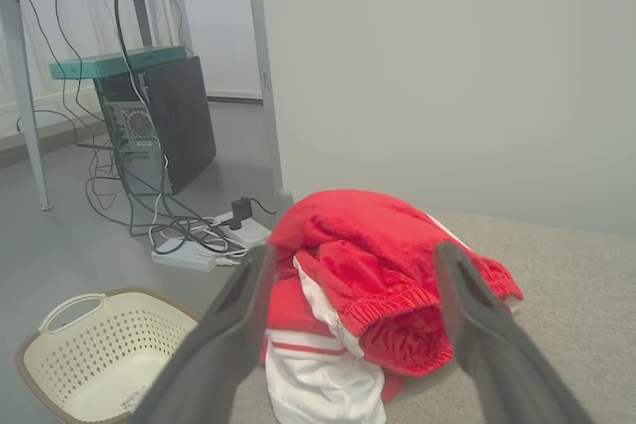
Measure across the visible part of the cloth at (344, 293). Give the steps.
Physical span ≈ 15.7 cm
Endpoints: (279, 222), (420, 375)
Apparent span = √((420 − 279)² + (375 − 222)²) = 208 px
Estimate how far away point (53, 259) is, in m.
1.168
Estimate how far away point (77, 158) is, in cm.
197.3
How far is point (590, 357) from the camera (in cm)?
30.0
